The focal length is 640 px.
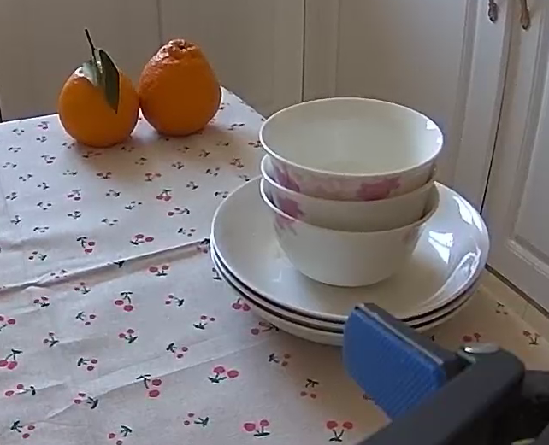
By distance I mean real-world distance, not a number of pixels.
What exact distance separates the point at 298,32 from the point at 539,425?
5.002 feet

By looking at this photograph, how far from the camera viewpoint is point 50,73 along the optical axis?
126.8 centimetres

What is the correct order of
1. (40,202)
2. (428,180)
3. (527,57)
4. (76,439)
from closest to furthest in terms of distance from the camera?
(76,439), (428,180), (40,202), (527,57)

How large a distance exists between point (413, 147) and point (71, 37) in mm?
1062

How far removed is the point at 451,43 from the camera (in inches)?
43.86

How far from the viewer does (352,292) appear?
0.388m

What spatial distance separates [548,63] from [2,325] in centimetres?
89.6

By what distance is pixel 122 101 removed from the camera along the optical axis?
57.1cm

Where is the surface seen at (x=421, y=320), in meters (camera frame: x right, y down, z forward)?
(0.084, 0.056, 0.353)

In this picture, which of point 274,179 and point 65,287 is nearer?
point 274,179

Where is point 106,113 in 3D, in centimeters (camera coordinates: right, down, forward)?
(-15.3, -10.0, 56.5)

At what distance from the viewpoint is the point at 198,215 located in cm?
50.4

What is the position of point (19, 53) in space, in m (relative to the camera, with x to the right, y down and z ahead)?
(-0.522, -0.349, 1.210)

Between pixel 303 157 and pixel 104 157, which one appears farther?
pixel 104 157

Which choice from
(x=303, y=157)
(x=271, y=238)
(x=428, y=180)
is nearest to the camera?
(x=428, y=180)

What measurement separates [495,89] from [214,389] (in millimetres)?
878

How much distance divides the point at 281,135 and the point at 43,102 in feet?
3.459

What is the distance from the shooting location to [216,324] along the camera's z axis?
0.398m

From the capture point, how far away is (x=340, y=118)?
0.406 metres

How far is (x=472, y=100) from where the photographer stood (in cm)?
111.1

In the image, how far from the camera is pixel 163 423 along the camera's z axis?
32.6cm

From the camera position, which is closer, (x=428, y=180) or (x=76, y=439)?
(x=76, y=439)
